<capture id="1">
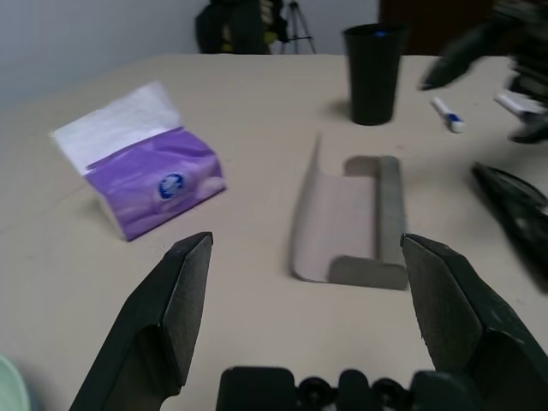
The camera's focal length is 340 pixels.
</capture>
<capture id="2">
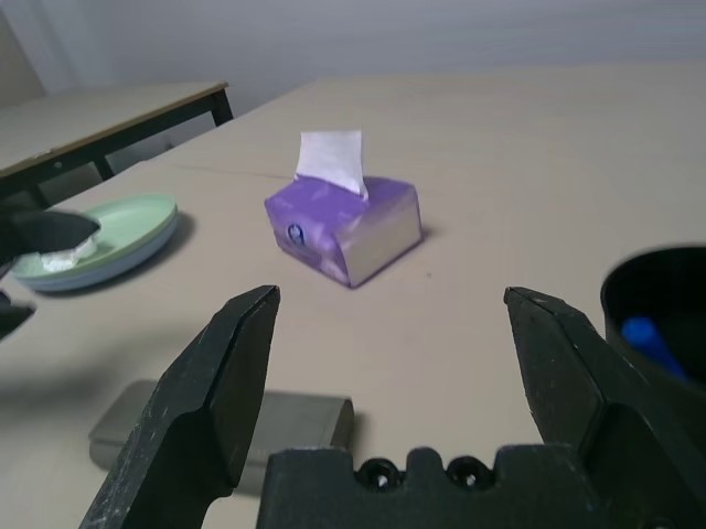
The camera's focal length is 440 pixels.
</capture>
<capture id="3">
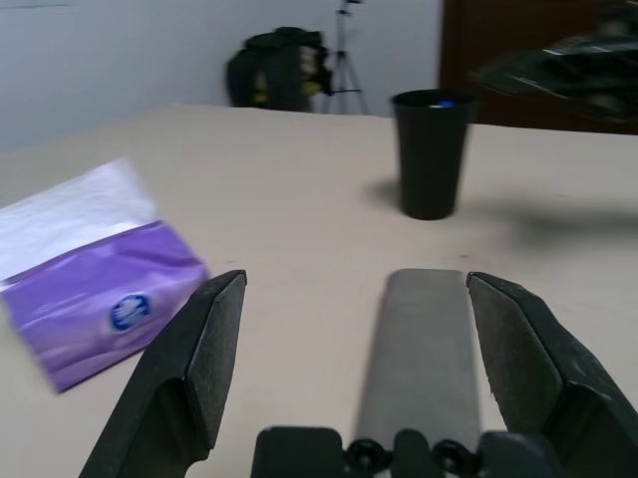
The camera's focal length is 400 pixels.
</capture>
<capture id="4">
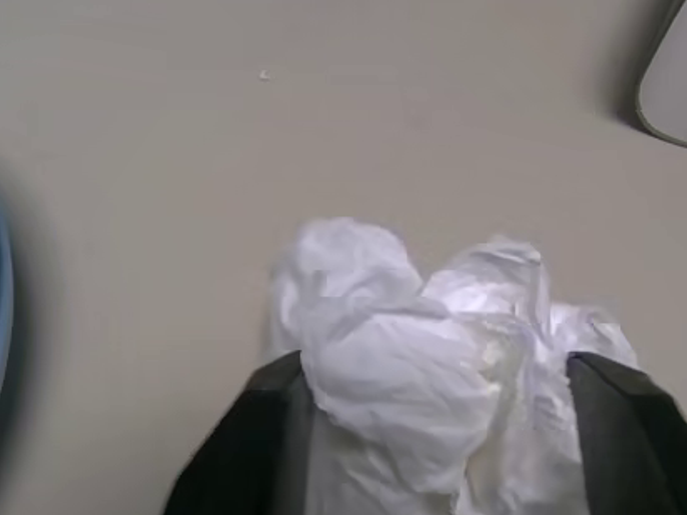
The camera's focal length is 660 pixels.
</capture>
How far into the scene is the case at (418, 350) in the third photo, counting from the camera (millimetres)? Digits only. 219
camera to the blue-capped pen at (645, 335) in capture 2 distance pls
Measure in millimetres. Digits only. 141
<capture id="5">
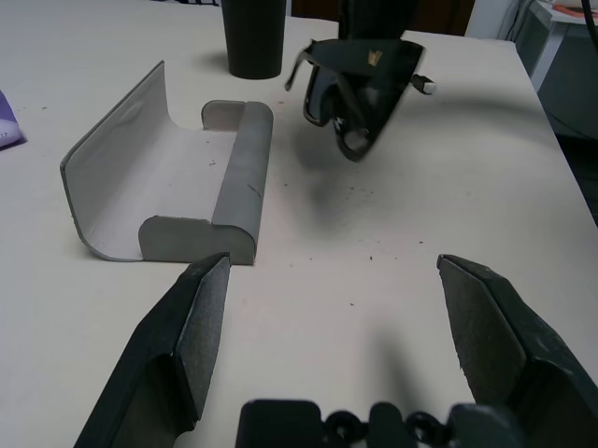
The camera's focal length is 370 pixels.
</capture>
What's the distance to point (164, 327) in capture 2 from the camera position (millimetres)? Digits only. 380
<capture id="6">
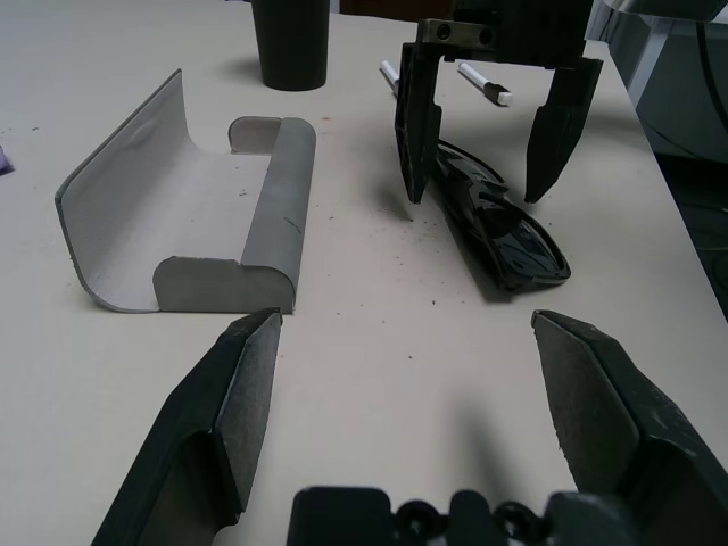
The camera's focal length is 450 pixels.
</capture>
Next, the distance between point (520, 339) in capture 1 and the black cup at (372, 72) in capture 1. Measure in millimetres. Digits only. 399
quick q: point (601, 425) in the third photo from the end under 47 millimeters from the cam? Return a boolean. false
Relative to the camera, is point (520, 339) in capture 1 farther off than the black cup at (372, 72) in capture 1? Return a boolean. false
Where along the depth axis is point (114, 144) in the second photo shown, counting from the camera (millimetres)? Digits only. 1215
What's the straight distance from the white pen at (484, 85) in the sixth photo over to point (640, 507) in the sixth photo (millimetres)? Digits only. 407
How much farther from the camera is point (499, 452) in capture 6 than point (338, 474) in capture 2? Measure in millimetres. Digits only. 81
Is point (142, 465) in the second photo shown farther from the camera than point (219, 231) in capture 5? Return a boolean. false
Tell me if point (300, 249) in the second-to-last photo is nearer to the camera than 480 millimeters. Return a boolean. true
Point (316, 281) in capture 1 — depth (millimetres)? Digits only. 253
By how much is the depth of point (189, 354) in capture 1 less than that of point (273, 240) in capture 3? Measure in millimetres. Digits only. 299
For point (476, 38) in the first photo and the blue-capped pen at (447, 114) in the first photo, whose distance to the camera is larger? blue-capped pen at (447, 114) in the first photo
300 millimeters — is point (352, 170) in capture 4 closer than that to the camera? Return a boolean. true
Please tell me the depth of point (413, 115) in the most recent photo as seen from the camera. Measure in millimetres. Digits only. 214
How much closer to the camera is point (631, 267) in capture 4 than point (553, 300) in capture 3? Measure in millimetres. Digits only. 116
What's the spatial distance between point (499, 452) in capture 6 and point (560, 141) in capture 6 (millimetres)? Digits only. 164
